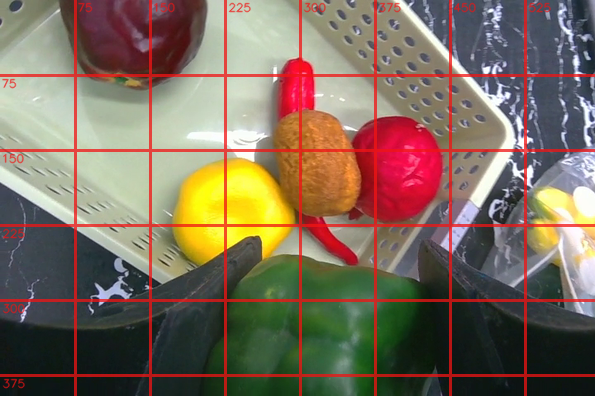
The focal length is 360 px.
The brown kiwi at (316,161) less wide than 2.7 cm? no
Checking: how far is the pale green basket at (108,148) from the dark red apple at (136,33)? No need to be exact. 8 cm
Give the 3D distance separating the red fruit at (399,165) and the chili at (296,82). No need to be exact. 9 cm
